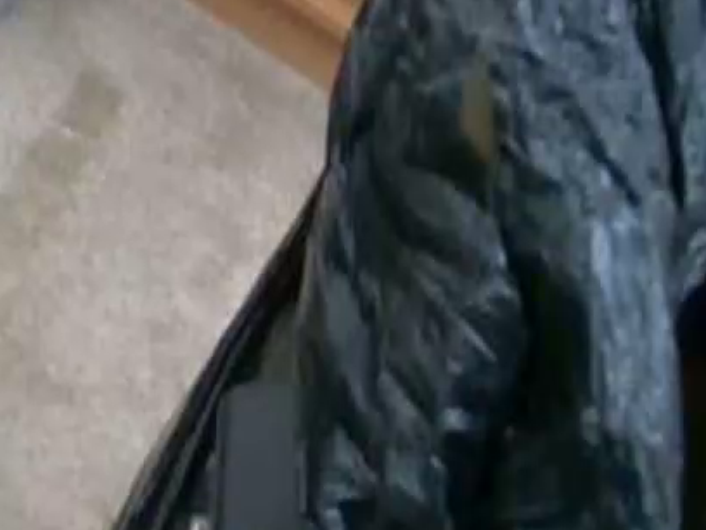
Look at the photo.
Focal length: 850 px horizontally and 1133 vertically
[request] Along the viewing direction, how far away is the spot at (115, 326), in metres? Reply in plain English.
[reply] In camera coordinates, the spot at (115, 326) has a depth of 0.630 metres.
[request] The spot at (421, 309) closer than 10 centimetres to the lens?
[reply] Yes
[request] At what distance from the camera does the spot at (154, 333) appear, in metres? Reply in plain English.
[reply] The spot at (154, 333) has a depth from the camera of 0.646 metres.
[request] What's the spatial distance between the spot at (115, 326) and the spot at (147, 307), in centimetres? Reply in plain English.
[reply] Measured in 3D, the distance from the spot at (115, 326) to the spot at (147, 307) is 3.5 centimetres.
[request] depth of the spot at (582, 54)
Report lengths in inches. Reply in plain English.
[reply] From the lens, the spot at (582, 54) is about 3.6 inches away.
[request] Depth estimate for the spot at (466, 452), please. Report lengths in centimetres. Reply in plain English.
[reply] The spot at (466, 452) appears at a camera distance of 7.9 centimetres.
